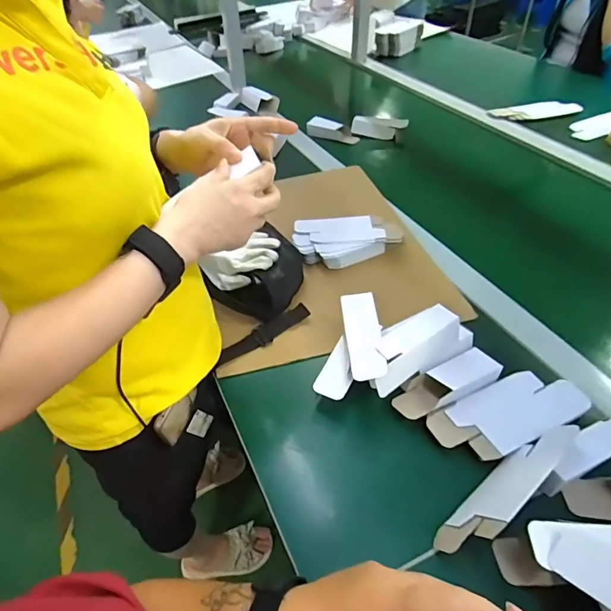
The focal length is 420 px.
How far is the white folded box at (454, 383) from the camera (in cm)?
52.1
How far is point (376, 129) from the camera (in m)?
1.05
